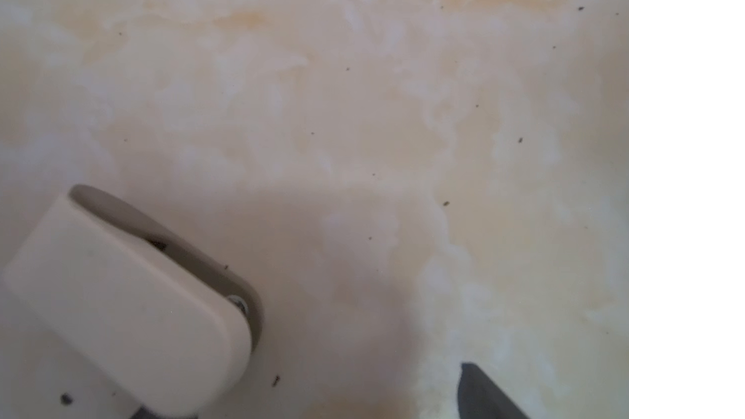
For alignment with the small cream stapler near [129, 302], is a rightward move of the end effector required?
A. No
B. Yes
A.

